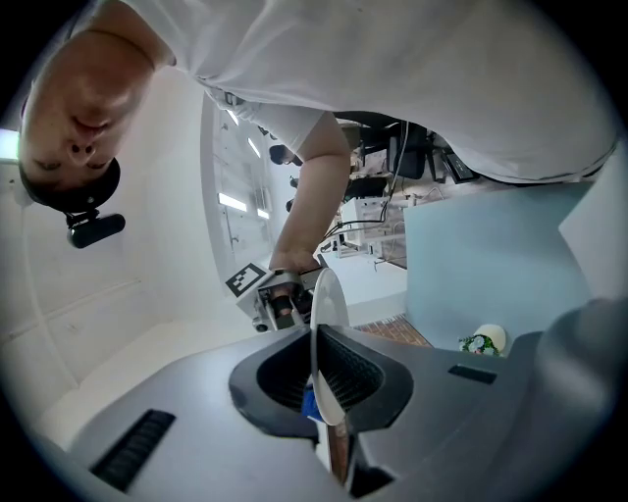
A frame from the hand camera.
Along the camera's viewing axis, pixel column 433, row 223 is 61.7cm out.
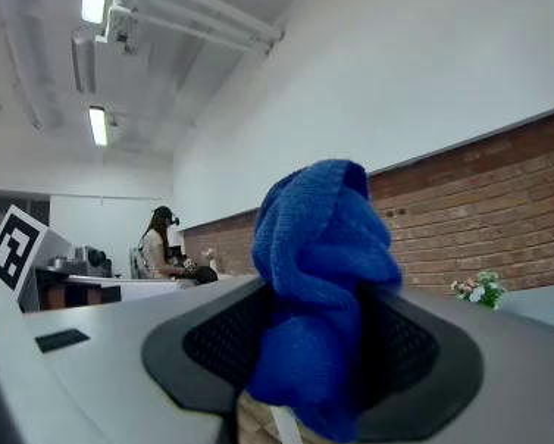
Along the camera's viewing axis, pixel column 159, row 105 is 295.1cm out.
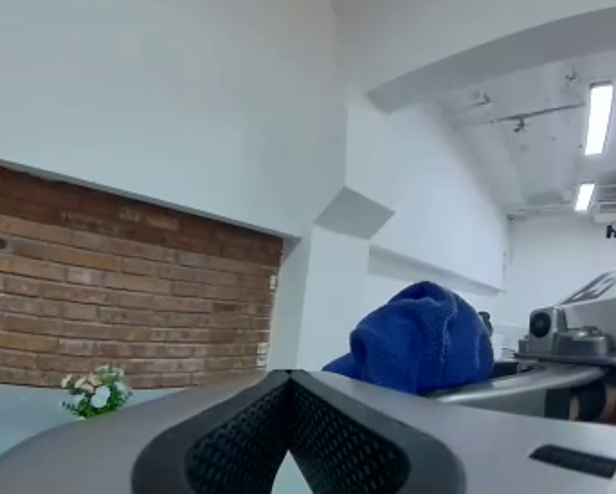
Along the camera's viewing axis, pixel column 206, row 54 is 85.7cm out.
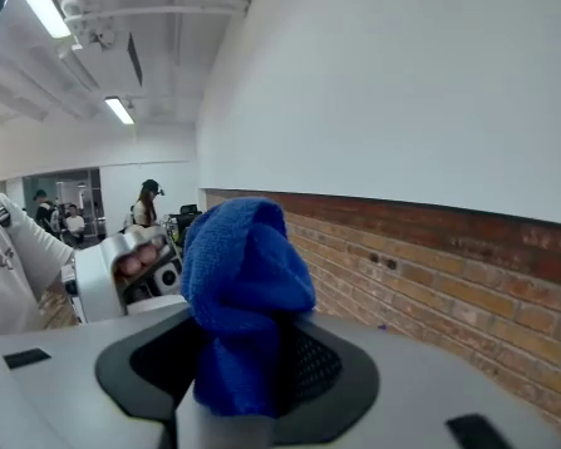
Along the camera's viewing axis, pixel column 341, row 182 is 60.5cm out.
